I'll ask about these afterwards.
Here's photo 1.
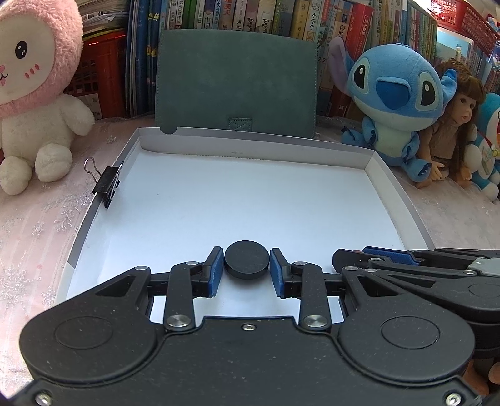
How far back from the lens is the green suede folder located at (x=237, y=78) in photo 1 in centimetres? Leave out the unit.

26.4

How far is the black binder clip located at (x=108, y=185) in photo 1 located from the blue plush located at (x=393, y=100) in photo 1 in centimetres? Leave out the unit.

32.4

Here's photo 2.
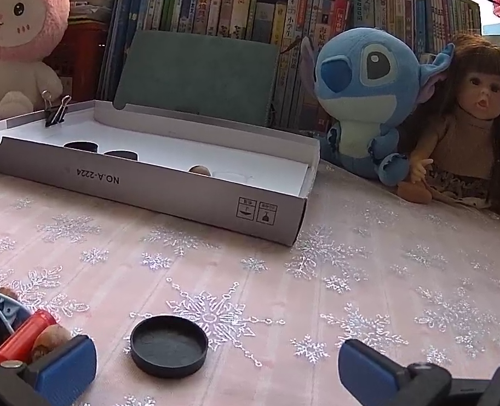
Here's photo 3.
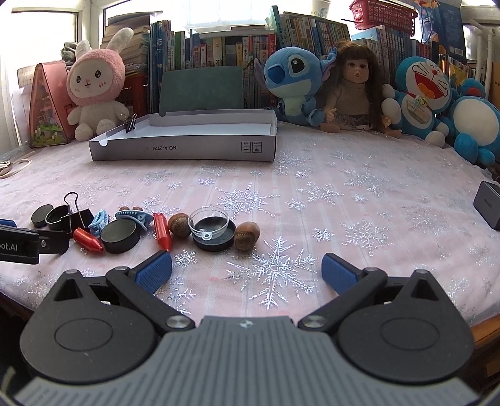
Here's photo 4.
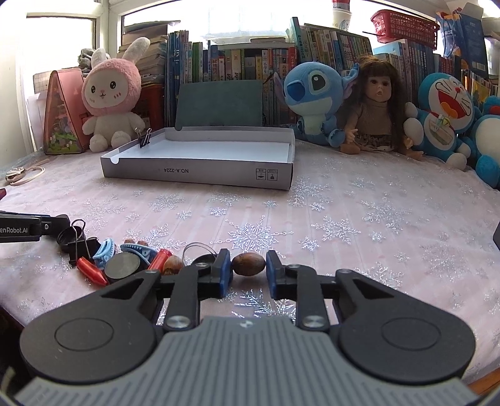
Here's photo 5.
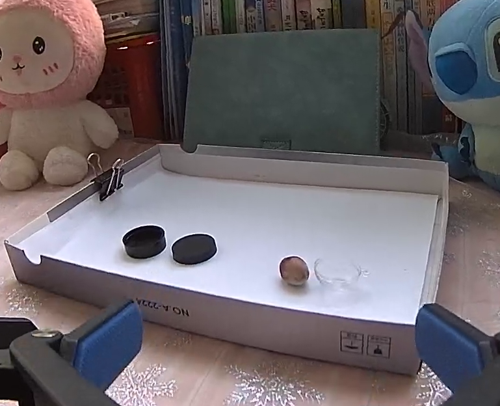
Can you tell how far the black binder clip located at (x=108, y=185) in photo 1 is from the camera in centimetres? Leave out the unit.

16.7

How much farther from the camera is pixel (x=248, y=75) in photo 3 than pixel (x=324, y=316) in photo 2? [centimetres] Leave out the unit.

35.8

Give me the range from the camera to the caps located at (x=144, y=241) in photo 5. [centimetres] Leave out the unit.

36.8

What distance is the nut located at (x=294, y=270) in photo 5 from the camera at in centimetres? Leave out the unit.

31.1

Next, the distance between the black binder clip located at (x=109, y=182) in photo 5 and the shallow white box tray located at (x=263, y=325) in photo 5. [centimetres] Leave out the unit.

24.2

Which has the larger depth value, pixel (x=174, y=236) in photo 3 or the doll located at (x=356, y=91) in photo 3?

doll located at (x=356, y=91) in photo 3

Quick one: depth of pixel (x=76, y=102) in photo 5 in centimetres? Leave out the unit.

52.9

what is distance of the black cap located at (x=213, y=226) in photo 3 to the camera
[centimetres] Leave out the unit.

17.5

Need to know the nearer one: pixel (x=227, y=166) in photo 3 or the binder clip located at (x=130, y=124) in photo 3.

pixel (x=227, y=166) in photo 3

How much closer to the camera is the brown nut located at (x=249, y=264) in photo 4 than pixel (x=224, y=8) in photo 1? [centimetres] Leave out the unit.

10.6

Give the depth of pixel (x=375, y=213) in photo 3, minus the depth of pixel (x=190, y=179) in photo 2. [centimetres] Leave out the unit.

-7.0

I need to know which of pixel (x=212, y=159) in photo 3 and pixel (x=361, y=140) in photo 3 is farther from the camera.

pixel (x=361, y=140) in photo 3

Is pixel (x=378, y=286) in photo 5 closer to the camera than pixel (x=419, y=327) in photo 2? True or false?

false

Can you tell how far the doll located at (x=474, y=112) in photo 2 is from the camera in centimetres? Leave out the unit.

44.7

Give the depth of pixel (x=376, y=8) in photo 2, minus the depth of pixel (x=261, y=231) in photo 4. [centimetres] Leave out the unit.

35.5

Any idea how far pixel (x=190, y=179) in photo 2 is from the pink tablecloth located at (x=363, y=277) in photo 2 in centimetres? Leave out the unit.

13.3

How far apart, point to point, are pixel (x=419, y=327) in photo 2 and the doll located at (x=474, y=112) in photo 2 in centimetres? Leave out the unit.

34.8

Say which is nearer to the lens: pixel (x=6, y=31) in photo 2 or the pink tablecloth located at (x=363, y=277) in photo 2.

pink tablecloth located at (x=363, y=277) in photo 2

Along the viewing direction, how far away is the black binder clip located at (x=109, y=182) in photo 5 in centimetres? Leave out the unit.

43.7

